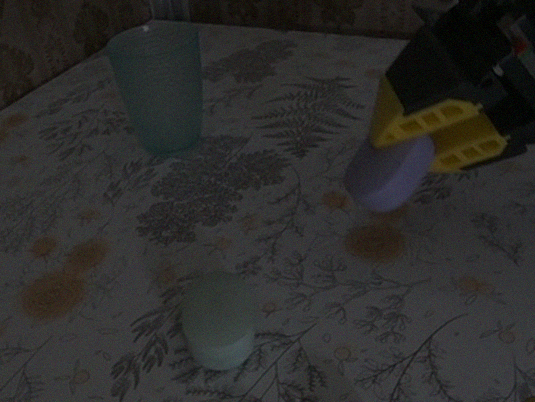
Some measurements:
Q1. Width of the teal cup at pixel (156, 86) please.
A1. 2.7 inches

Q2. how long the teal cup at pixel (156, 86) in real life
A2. 4.4 inches

